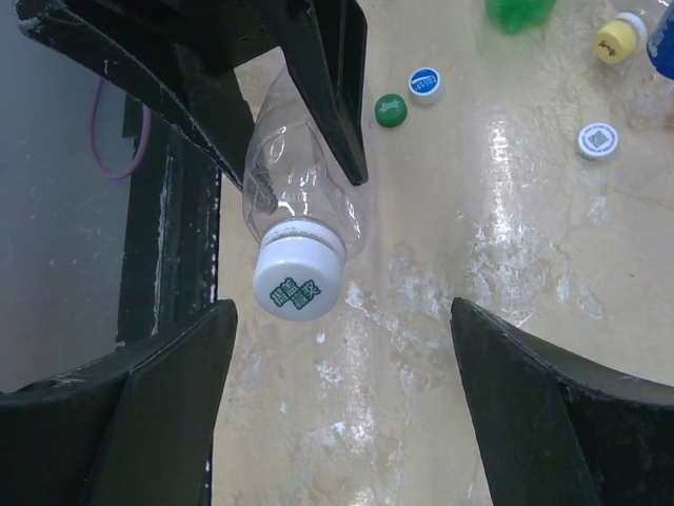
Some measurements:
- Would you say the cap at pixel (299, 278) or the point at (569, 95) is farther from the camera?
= point at (569, 95)
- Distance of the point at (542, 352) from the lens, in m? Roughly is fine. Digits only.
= 0.09
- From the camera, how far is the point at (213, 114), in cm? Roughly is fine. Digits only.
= 19
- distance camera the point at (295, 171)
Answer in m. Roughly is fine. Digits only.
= 0.16
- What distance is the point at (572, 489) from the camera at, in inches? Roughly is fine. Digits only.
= 3
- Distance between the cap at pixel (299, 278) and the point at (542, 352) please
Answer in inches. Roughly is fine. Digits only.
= 3
